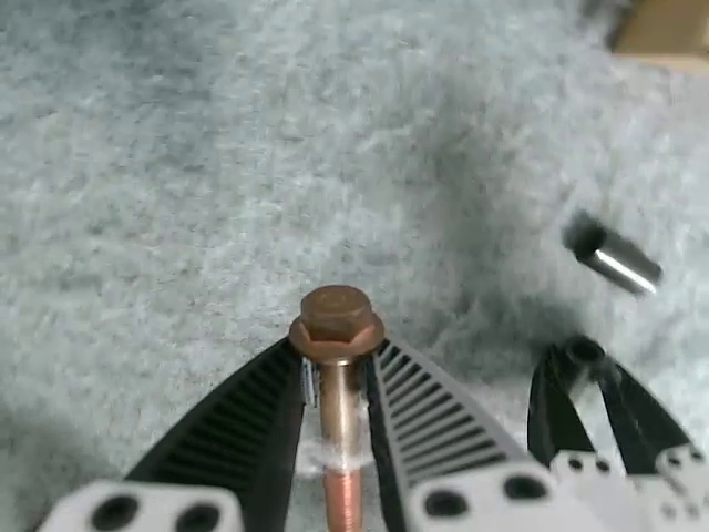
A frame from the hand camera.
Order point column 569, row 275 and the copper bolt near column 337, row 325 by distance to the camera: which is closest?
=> The copper bolt near column 337, row 325
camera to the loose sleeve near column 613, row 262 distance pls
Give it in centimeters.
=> 21.7 centimeters
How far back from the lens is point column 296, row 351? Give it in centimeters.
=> 11.6 centimeters
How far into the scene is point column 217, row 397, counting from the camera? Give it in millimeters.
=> 100 millimeters
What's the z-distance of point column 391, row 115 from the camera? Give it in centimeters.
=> 20.8 centimeters
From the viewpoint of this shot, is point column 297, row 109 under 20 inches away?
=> Yes
